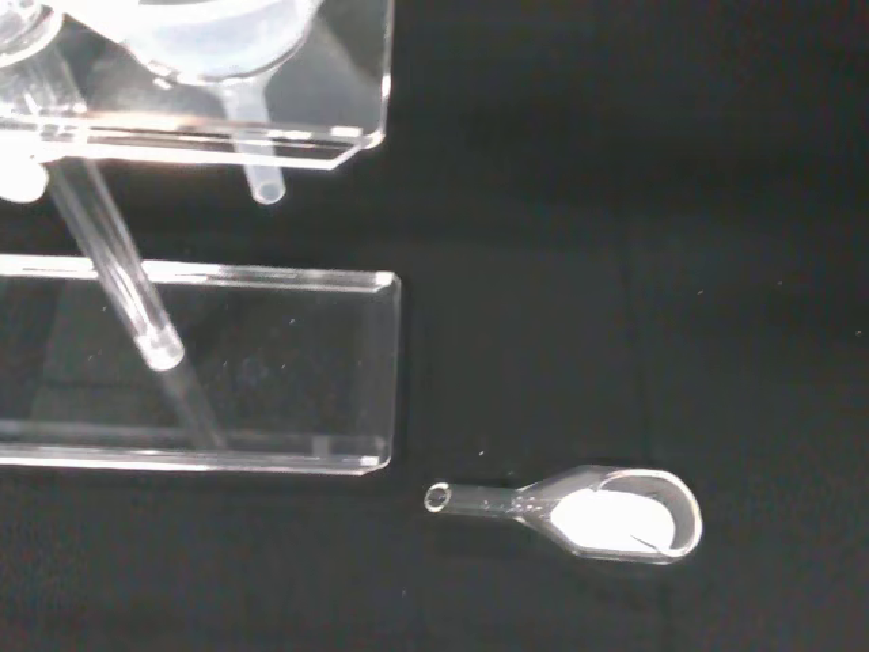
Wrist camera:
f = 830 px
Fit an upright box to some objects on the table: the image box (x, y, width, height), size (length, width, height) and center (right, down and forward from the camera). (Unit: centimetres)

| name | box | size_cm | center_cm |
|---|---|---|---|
| glass weighing funnel | [424, 466, 278, 98] | [10.6, 3.2, 2.0] | [5.0, 7.2, 32.9] |

